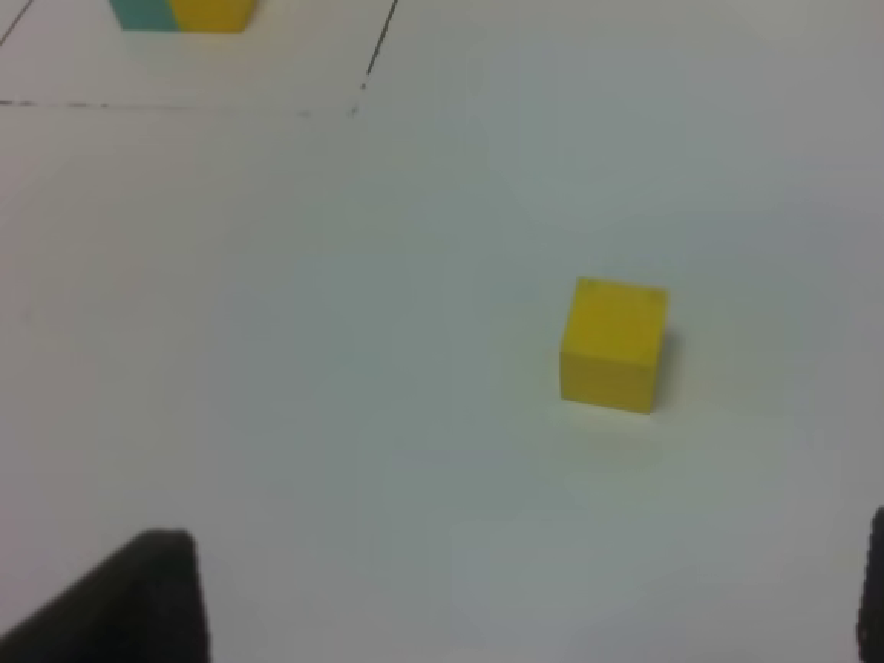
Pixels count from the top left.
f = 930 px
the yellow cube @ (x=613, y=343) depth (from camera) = 388 millimeters.
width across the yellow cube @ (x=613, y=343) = 40 millimeters.
